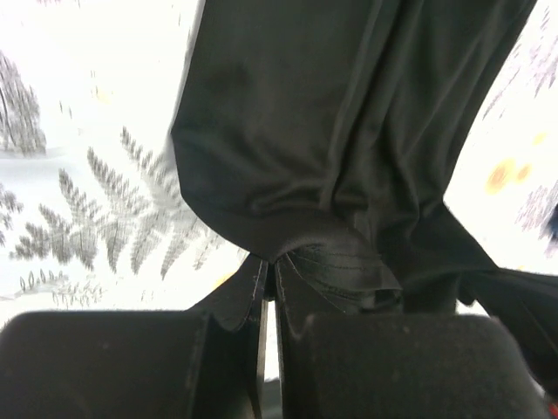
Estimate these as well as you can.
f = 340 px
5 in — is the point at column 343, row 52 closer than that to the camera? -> No.
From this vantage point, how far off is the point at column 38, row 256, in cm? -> 18
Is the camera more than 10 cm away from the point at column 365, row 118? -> Yes.
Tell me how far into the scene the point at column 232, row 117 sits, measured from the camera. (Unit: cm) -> 19
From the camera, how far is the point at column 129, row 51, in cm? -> 16
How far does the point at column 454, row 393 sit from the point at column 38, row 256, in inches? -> 8
